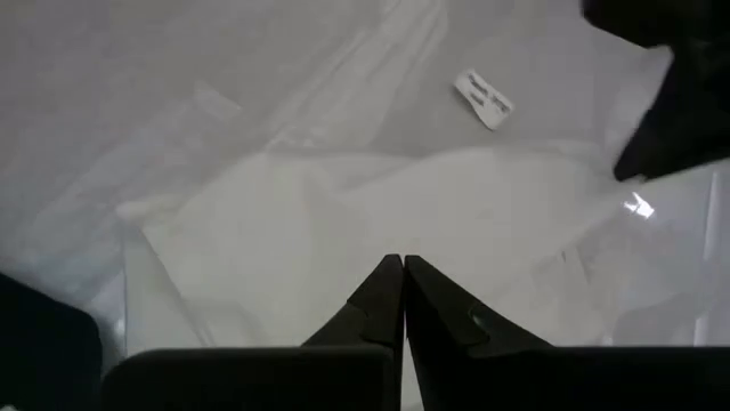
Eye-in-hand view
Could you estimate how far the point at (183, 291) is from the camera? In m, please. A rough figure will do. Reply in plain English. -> Relative to the camera, the point at (183, 291) sits at a depth of 0.20 m.
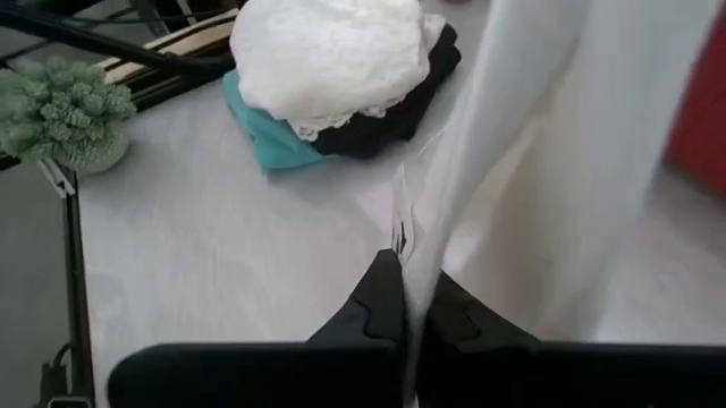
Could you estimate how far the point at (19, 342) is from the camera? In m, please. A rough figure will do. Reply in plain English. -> Relative to the camera, the point at (19, 342) sits at a depth of 0.41 m.
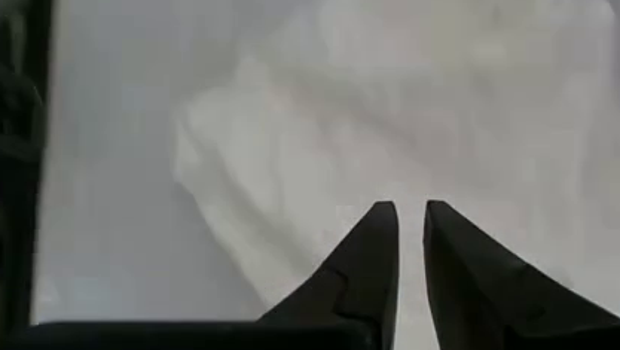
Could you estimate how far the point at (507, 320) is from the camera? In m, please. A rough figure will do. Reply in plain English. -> Relative to the camera, the point at (507, 320) sits at a depth of 0.06 m.
